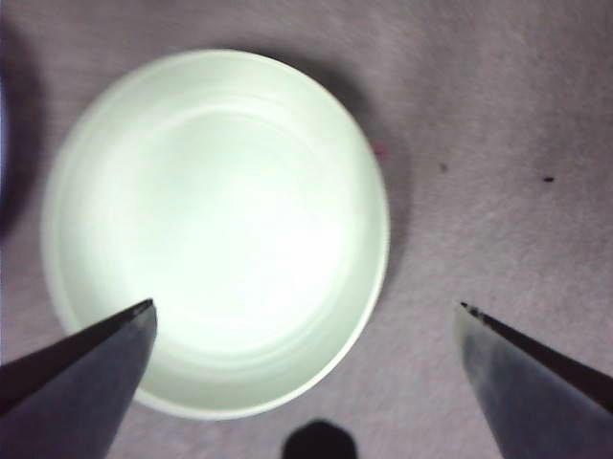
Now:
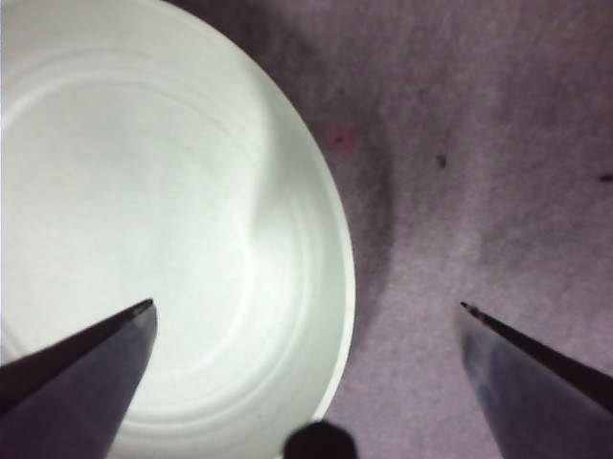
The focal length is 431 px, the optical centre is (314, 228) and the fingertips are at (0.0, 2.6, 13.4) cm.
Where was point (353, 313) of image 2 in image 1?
[384, 271]
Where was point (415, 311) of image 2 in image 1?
[423, 270]
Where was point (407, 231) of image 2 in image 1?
[419, 214]
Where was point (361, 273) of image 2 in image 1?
[391, 243]
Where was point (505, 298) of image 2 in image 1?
[485, 260]
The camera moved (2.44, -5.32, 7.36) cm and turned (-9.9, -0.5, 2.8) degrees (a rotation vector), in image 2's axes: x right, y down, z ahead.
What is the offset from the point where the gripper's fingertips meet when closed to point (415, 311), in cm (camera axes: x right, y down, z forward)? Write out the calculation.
Match in image 1: (423, 270)
Lens distortion: small
Without the rotation = (423, 270) rotated by (9.9, 0.5, -2.8) degrees = (427, 190)
Disparity in y = 190 - 311 = -121 px
Pixels from centre = 190 - 228 = -38 px
Depth = (focal length * move down - pixels from centre * move ahead) / disparity = (431 * (-5.32) - (-38) * 7.36) / (-121) = (-2292.92 - (-279.68)) / (-121) = -2013.24 / (-121) = 16.6 cm
Right of the camera = (x - centre x) * depth / focal length = (415 - 314) * 16.6 / 431 = 3.9 cm
Down from the camera = (y - centre y) * depth / focal length = (311 - 228) * 16.6 / 431 = 3.2 cm
Offset = (right, down, depth) - fingertips = (3.9, 3.2, 16.6) - (0.0, 2.6, 13.4) = (3.9, 0.6, 3.2) cm
Between the fingers? no
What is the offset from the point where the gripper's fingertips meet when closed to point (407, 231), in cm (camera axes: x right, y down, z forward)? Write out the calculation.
Match in image 1: (419, 214)
Lens distortion: small
Without the rotation = (419, 214) rotated by (9.9, 0.5, -2.8) degrees = (423, 133)
Disparity in y = 133 - 231 = -98 px
Pixels from centre = 133 - 228 = -95 px
Depth = (focal length * move down - pixels from centre * move ahead) / disparity = (431 * (-5.32) - (-95) * 7.36) / (-98) = (-2292.92 - (-699.2)) / (-98) = -1593.72 / (-98) = 16.3 cm
Right of the camera = (x - centre x) * depth / focal length = (407 - 314) * 16.3 / 431 = 3.5 cm
Down from the camera = (y - centre y) * depth / focal length = (231 - 228) * 16.3 / 431 = 0.1 cm
Offset = (right, down, depth) - fingertips = (3.5, 0.1, 16.3) - (0.0, 2.6, 13.4) = (3.5, -2.5, 2.9) cm
Between the fingers? no
